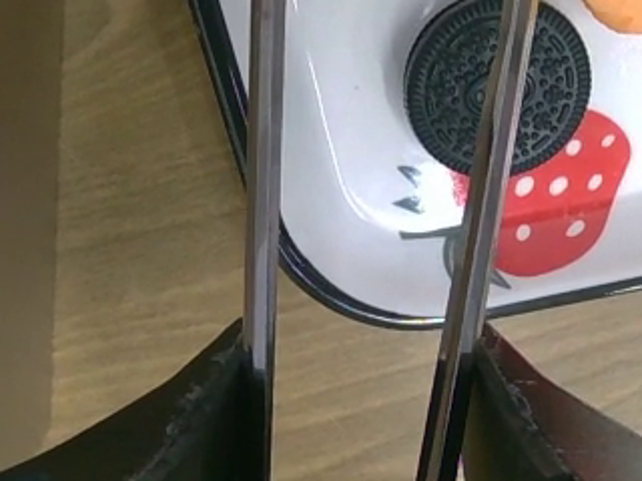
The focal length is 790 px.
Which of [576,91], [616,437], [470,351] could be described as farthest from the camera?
[576,91]

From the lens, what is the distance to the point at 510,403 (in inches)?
3.87

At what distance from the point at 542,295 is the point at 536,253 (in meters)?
0.01

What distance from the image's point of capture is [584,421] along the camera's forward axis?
0.09m

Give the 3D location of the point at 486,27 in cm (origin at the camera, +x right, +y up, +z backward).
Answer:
(4.0, 5.1, -18.5)

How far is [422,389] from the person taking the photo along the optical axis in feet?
0.81

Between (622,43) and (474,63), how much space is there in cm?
4.1

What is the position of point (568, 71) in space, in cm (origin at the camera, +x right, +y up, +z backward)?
(6.1, 4.1, -18.8)

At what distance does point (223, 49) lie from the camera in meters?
0.19

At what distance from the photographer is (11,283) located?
0.20 meters

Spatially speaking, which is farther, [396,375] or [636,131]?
[396,375]

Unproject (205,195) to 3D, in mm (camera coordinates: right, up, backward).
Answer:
(-32, 13, -223)

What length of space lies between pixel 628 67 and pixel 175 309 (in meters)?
0.15

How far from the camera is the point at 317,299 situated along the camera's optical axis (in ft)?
0.70

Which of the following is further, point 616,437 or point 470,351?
point 470,351

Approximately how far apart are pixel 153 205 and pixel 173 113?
0.03 metres

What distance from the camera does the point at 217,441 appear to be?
104 mm

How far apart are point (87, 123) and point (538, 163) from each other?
12.1cm

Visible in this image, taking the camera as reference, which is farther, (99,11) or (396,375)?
(396,375)

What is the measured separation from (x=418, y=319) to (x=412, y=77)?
6.7 centimetres

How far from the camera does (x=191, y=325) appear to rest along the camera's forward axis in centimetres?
24.2

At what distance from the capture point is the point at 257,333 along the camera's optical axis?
0.423 feet

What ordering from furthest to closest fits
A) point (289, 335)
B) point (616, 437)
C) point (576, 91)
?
point (289, 335)
point (576, 91)
point (616, 437)
